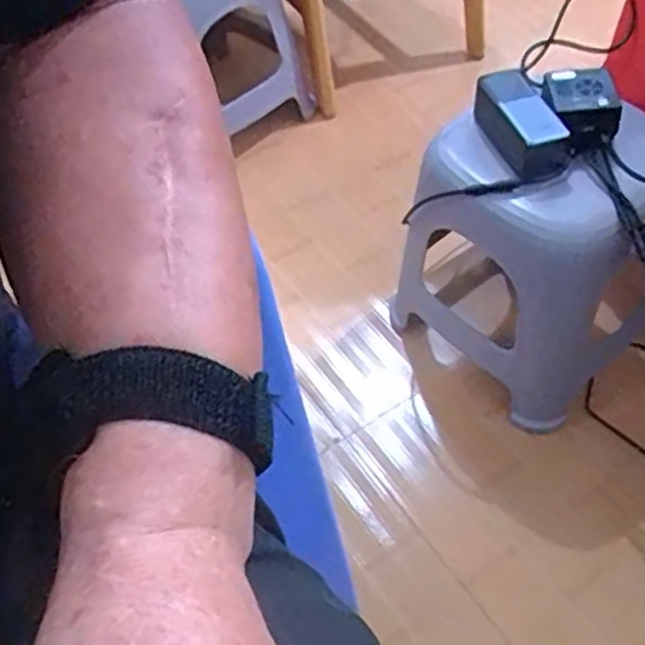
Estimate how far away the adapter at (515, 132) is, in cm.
83.5
